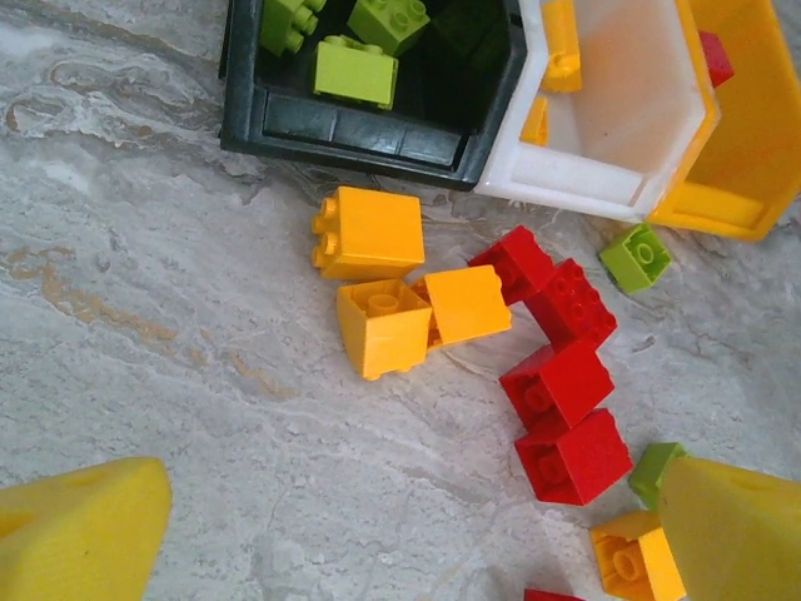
Query: In Hebrew reading order, which of the red lego seen at (573, 466) or the yellow-orange studded plastic brick seen at (368, 231) would be read first?
Result: The red lego
Query: From the camera's perspective, should a hand pushing the red lego seen at (573, 466) sideways away from the gripper start on its right or left side?
Result: Left
